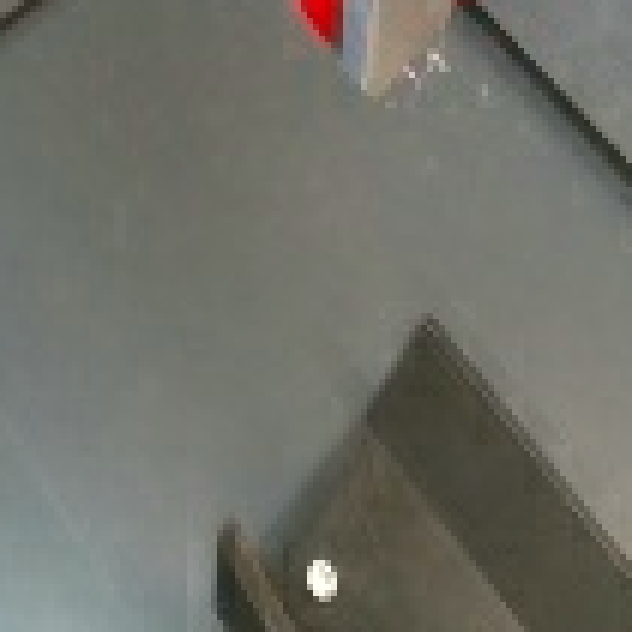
From the camera's viewpoint, the farther of point (376,201) and point (538,628) is point (376,201).
Looking through the camera, point (69,610) is about 34.0 centimeters away.
When point (255,135) and point (51,520) are compared by camera distance, the farther is point (255,135).
Seen from the camera, point (201,213) lies at a depth of 39.5 centimeters.
A string stretched from point (201,213) to point (255,135) would measure 3.8 centimeters.
Relative to the camera, point (460,622) sits at a depth of 34.8 centimeters.
